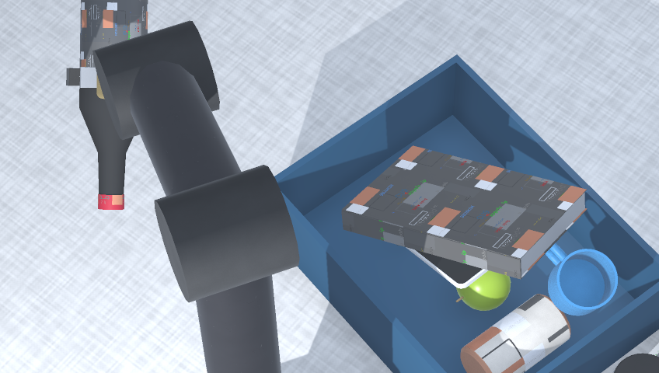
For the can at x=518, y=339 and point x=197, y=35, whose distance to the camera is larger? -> can at x=518, y=339
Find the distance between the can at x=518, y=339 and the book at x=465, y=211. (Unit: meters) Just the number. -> 0.16
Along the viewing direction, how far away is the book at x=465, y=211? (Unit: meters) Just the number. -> 2.41
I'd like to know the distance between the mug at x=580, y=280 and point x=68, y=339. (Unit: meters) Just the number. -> 0.62
